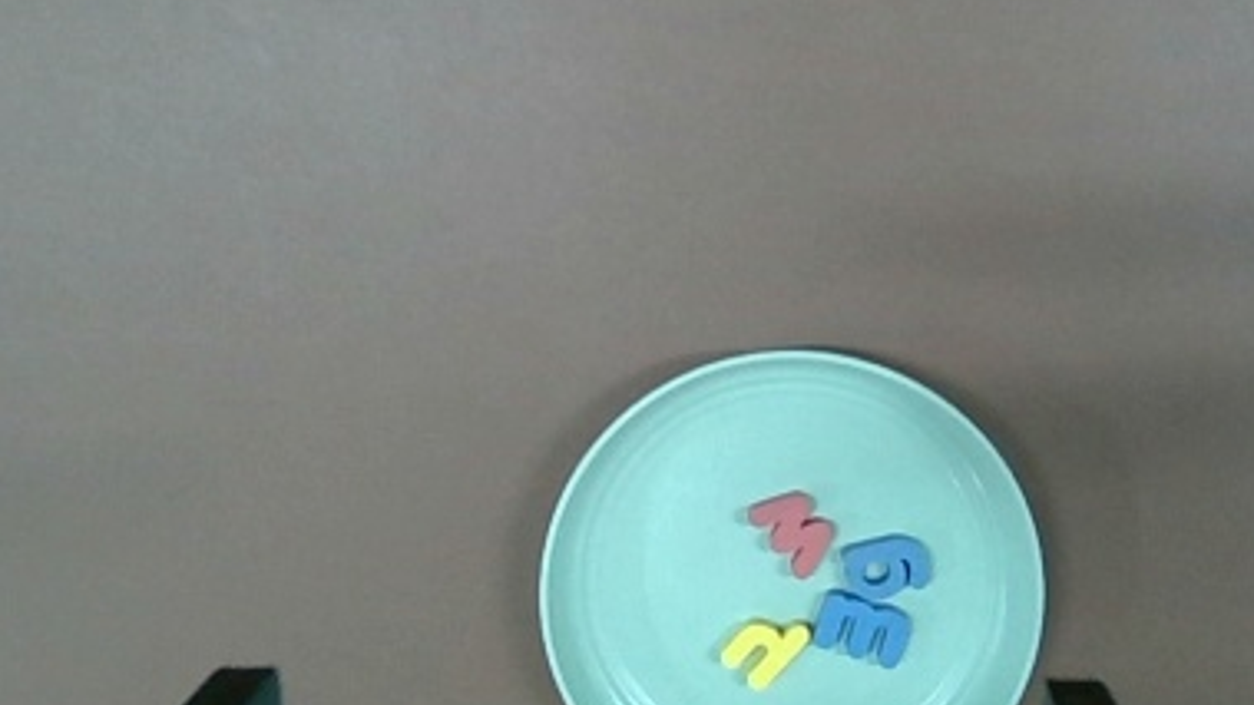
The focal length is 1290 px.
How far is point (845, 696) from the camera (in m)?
0.531
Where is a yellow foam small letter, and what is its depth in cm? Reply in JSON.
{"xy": [769, 640], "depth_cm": 52.5}
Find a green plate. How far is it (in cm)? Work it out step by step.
Position in the image: (656, 561)
Endpoints: (540, 594), (1040, 594)
Span in the image = 1040 - 540 = 500 px
Physical span ~ 19.9 cm
Depth = focal length * physical span / span in the image = 1290 * 19.9 / 500 = 51.3 cm
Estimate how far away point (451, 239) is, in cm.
51.8
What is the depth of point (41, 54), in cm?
51.0
